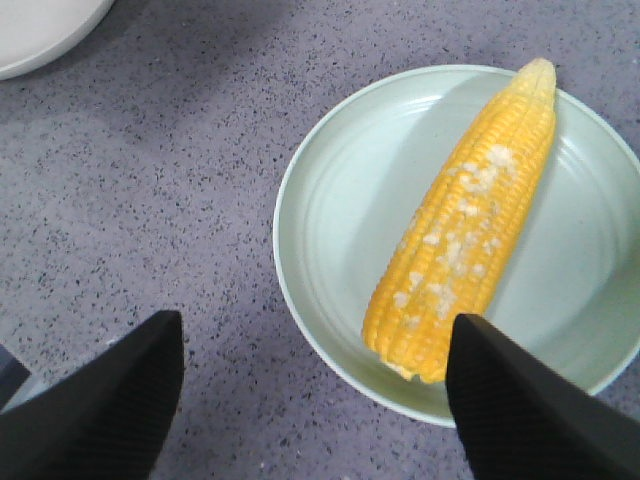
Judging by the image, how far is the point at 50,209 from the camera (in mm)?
301

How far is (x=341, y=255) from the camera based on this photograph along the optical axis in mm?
269

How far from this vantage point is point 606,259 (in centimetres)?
25.3

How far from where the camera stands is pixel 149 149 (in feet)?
1.017

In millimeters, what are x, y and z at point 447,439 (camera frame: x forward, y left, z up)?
(240, -60, -103)

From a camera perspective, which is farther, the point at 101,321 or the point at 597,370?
the point at 101,321

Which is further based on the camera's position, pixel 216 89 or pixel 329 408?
pixel 216 89

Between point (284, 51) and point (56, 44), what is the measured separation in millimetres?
144

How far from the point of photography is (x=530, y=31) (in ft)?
1.041

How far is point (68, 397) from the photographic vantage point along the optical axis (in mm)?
79

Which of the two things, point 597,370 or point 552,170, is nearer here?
point 597,370

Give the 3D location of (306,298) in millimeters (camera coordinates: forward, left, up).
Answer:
(250, 7, -37)

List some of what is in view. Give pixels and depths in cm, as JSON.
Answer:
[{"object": "white plate", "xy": [40, 30], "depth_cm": 34.0}, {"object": "green plate", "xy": [320, 199], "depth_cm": 27.8}, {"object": "tabletop", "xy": [150, 181], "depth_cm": 30.2}]

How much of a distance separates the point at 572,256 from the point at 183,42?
0.900ft

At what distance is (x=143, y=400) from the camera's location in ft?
0.311

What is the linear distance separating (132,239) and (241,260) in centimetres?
6.7

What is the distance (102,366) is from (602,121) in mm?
268

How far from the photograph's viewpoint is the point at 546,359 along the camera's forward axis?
0.787ft
